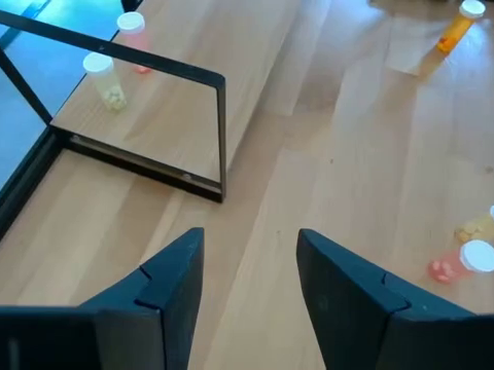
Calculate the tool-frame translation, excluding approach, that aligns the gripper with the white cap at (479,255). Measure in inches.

The gripper should go 8 inches to the right and 4 inches down.

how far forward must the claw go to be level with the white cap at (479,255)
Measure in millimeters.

Something like 148 millimeters.

